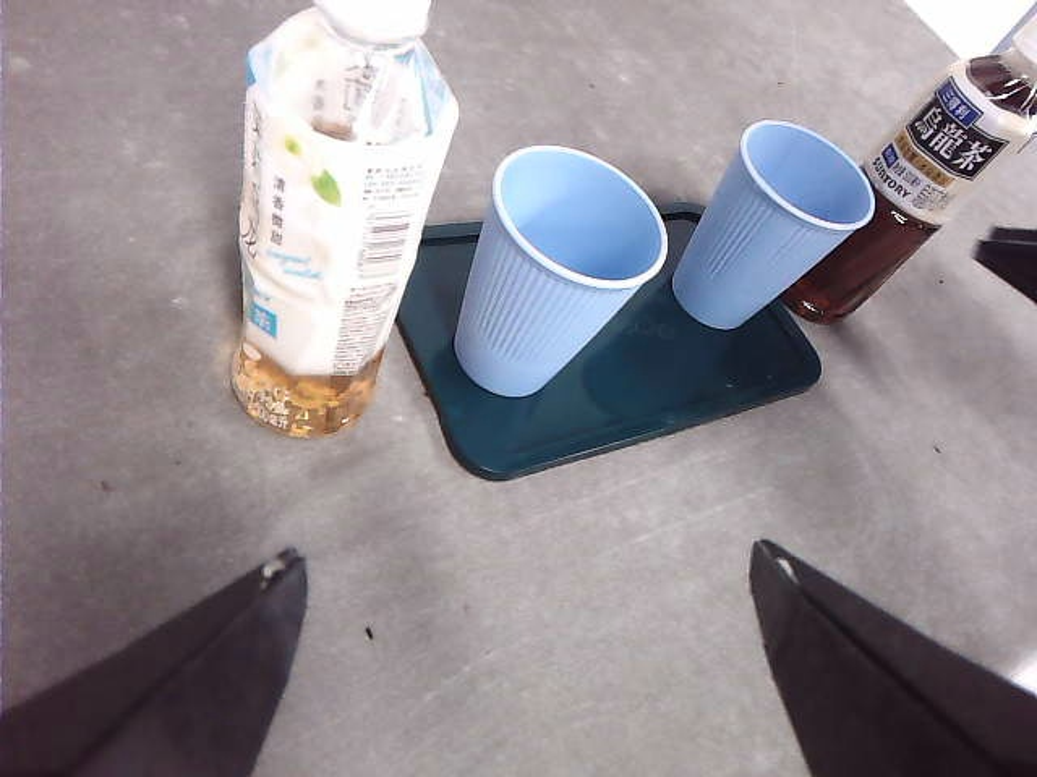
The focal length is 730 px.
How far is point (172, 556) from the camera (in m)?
0.296
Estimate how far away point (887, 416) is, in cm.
49.5
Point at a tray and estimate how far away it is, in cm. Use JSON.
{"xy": [648, 390], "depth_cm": 42.8}
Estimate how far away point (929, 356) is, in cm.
54.9
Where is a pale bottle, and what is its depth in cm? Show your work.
Pixel: (337, 212)
Opposite edges: (238, 211), (423, 221)
Apparent size = √((423 - 238)² + (221 - 211)²) = 185 px
Actual size ≈ 6.3 cm
Depth = focal length × actual size / apparent size = 730 × 6.3 / 185 = 24.9 cm
